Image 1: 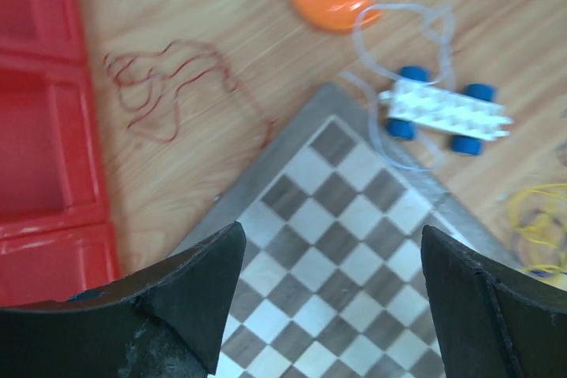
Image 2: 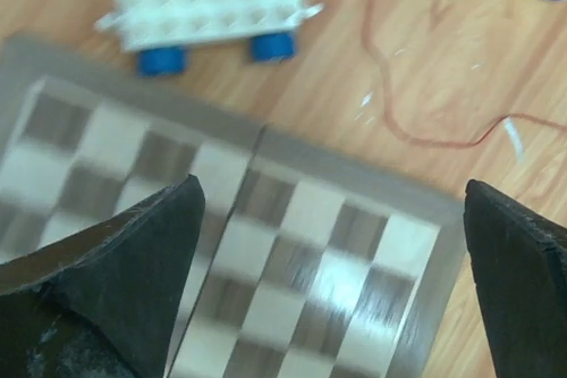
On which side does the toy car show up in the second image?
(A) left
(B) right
(A) left
